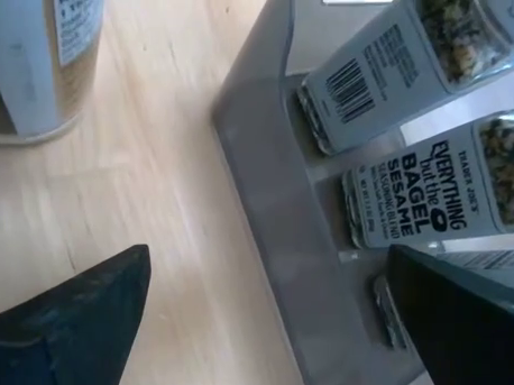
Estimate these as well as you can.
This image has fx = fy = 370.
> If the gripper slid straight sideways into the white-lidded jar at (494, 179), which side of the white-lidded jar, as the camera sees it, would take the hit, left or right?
left
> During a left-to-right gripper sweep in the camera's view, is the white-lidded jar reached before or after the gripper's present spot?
after
